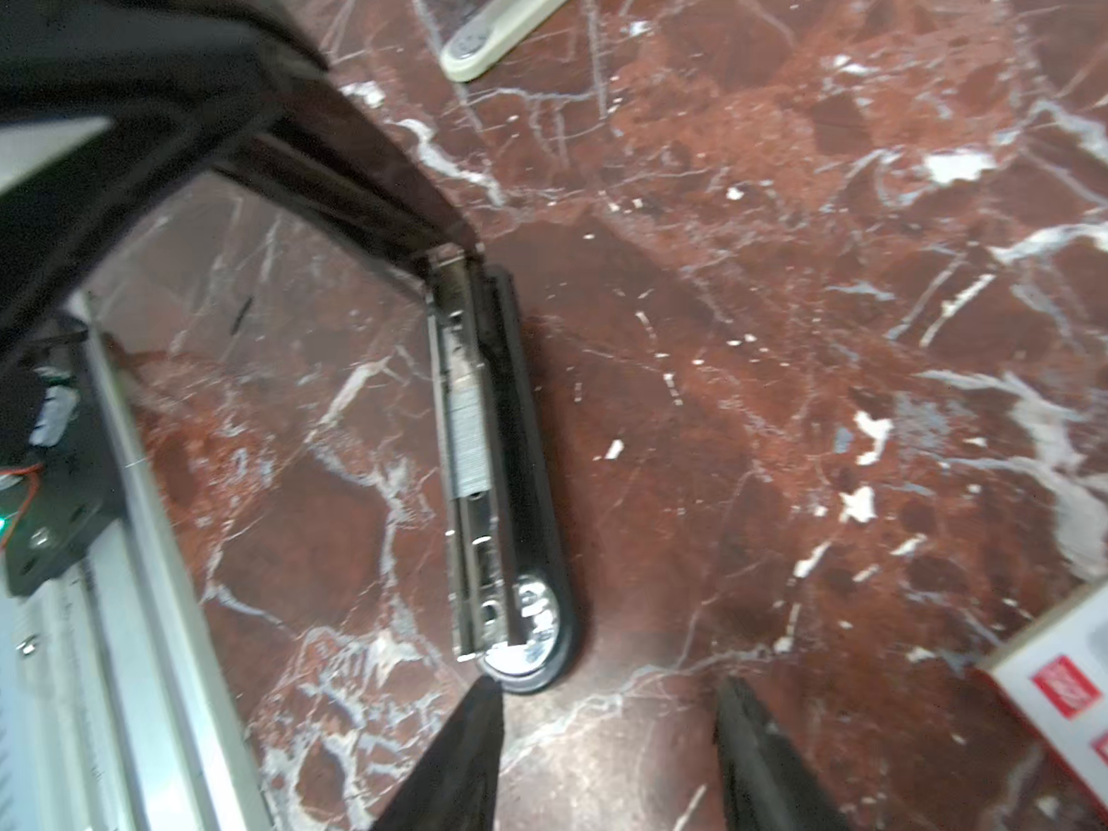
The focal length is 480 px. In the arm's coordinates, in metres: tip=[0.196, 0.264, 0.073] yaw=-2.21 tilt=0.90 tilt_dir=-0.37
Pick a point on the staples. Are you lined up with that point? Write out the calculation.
Staples: at (468, 439)
Spot straight below the gripper: (665, 675)
Gap right in the image ≈ -0.049 m
Gap up in the image ≈ 0.064 m
Image right, in the arm's axes = (cos(yaw), sin(yaw)) = (cos(-2.21), sin(-2.21)) = (-0.597, -0.803)
Image up, in the arm's axes = (-sin(yaw), cos(yaw)) = (0.803, -0.597)
Move = gap right × image right + gap up × image up = -0.049 × (-0.597, -0.803) + 0.064 × (0.803, -0.597) = (0.081, 0.001) m
New position = tip + move = (0.196, 0.264) + (0.081, 0.001) = (0.277, 0.265) m
Length of the move = √(0.081² + 0.001²) = 0.081 m
Lined up (within 0.02 m)? 0.081 ≥ 0.02, so no
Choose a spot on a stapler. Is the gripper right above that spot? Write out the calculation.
Stapler: at (523, 470)
Spot straight below the gripper: (665, 675)
Gap right in the image ≈ -0.041 m
Gap up in the image ≈ 0.060 m
Image right, in the arm's axes = (cos(yaw), sin(yaw)) = (cos(-2.21), sin(-2.21)) = (-0.597, -0.803)
Image up, in the arm's axes = (-sin(yaw), cos(yaw)) = (0.803, -0.597)
Move = gap right × image right + gap up × image up = -0.041 × (-0.597, -0.803) + 0.060 × (0.803, -0.597) = (0.073, -0.003) m
New position = tip + move = (0.196, 0.264) + (0.073, -0.003) = (0.269, 0.261) m
Length of the move = √(0.073² + (-0.003)²) = 0.073 m
Lined up (within 0.02 m)? 0.073 ≥ 0.02, so no
